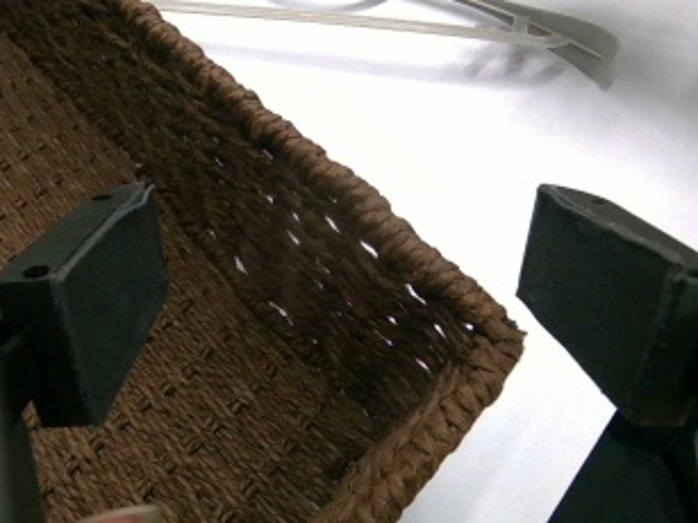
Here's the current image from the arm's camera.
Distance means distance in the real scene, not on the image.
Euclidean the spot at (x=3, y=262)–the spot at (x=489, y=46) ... 34.2 centimetres
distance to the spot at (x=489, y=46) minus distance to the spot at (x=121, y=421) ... 17.0 centimetres
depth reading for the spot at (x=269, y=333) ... 22.6 centimetres
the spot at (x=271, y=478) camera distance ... 19.7 centimetres
